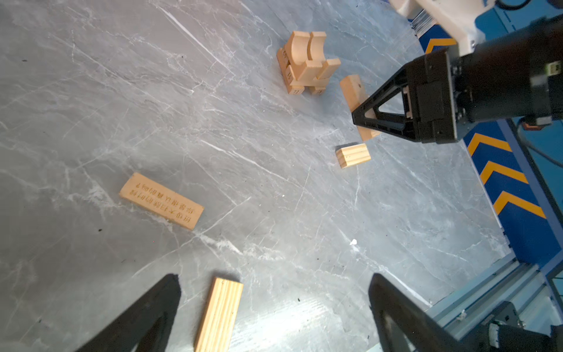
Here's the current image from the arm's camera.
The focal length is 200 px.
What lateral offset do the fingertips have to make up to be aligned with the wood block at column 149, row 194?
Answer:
left 12.2 cm
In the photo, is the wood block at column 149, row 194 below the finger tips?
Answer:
no
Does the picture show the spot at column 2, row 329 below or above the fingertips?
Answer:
below
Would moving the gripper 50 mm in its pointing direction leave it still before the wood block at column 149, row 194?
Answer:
yes
